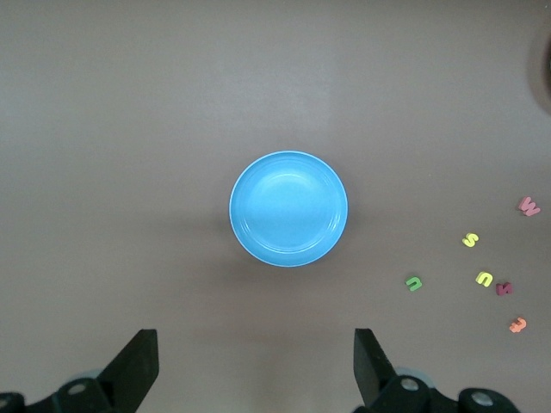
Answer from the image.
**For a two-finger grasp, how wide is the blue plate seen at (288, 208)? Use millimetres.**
About 198 millimetres.

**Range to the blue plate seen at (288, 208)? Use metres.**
About 0.576 metres.

